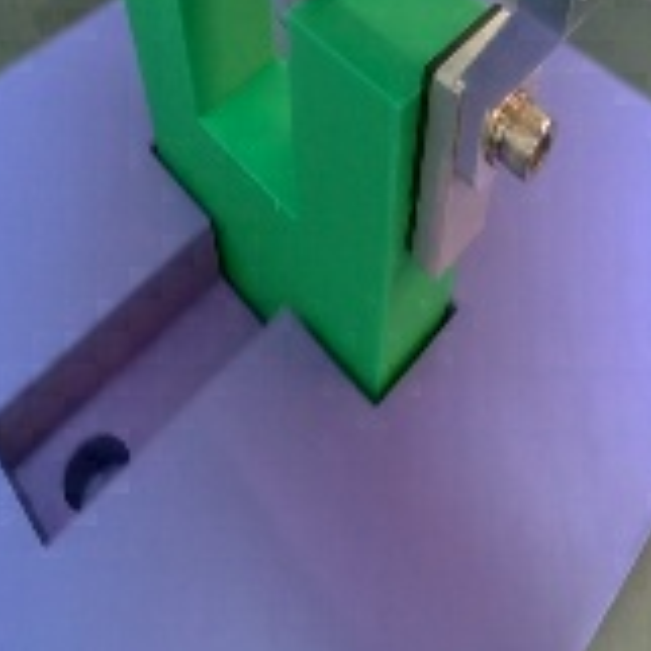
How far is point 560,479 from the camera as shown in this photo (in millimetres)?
152

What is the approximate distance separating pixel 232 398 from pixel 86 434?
0.165ft

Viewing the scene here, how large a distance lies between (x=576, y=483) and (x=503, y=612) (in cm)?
3.1

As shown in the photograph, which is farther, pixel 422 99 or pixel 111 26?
pixel 111 26

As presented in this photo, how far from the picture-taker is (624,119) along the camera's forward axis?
0.207 m

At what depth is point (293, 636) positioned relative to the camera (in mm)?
139

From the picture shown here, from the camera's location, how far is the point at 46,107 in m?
0.219

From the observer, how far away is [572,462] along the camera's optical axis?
6.06 inches

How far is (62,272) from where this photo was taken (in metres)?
0.186

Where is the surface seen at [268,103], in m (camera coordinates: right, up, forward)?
(-0.016, 0.048, 0.180)

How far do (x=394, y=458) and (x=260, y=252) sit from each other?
59mm

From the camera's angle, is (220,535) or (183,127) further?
(183,127)

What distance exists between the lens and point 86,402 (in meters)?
0.189

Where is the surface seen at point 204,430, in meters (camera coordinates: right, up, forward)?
(-0.031, -0.020, 0.162)

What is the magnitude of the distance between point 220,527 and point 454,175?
0.081 metres

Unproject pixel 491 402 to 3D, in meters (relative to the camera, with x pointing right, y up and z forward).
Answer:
(0.043, -0.015, 0.162)

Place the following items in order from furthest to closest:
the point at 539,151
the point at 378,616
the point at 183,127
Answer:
the point at 183,127 → the point at 378,616 → the point at 539,151

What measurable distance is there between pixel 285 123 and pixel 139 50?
4.8 cm

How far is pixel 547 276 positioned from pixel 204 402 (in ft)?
0.325

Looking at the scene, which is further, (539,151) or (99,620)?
(99,620)

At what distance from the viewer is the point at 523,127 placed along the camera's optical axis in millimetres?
109

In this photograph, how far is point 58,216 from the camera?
0.196 metres

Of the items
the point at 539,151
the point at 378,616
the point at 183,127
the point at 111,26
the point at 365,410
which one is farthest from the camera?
the point at 111,26
